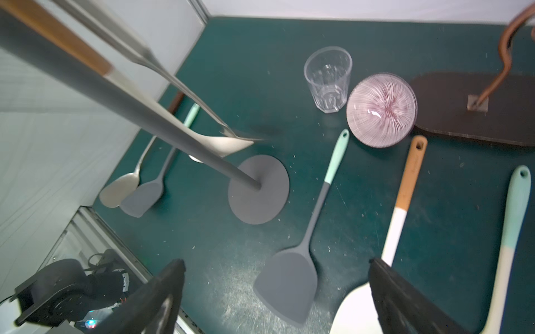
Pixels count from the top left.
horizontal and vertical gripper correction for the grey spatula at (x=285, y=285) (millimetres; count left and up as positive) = -17, -233
